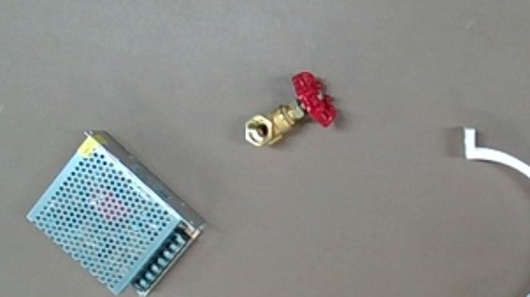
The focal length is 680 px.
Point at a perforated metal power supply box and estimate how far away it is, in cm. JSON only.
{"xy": [116, 218], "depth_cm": 61.5}
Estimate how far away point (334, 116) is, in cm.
58.7
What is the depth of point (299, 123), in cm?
61.6
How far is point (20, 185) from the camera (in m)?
0.649
